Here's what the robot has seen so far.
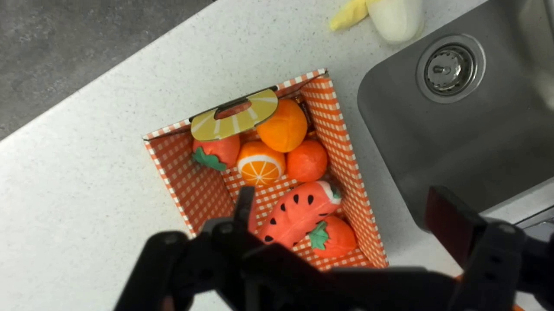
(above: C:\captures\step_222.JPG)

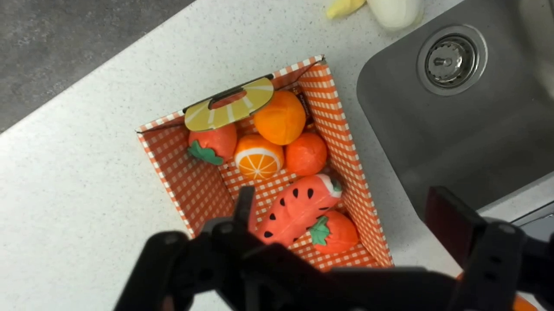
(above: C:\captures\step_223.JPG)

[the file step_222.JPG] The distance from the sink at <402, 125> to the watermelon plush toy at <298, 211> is 173 mm.
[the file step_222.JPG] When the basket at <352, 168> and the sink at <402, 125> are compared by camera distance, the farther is the sink.
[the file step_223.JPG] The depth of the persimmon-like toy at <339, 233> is 380 mm.
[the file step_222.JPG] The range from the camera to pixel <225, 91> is 378 mm.
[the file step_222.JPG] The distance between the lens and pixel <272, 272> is 87 mm.
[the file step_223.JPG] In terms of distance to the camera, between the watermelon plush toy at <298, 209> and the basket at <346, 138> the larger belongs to the watermelon plush toy.
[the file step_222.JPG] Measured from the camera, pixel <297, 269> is 88 mm away.
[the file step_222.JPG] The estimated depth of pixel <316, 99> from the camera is 323 mm.
